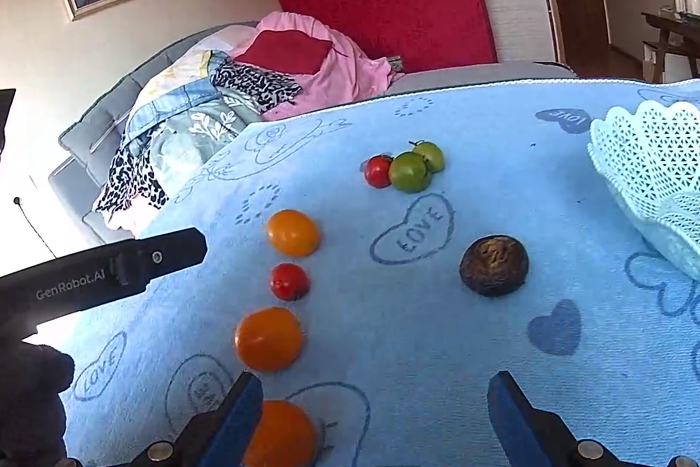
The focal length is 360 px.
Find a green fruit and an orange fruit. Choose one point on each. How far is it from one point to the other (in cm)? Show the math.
Green fruit: pixel (410, 175), depth ~ 28.2 cm
Orange fruit: pixel (269, 340), depth ~ 19.5 cm
Difference in the image plane ~ 14.8 cm
Depth difference = 28.2 - 19.5 = 8.7 cm
Total distance = sqrt(difference in the image plane**2 + depth difference**2) = sqrt(14.8**2 + 8.7**2) = 17.2 cm
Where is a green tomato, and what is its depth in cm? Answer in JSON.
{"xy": [429, 151], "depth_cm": 29.8}
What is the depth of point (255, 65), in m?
1.406
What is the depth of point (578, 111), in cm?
32.9
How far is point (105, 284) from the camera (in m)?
0.098
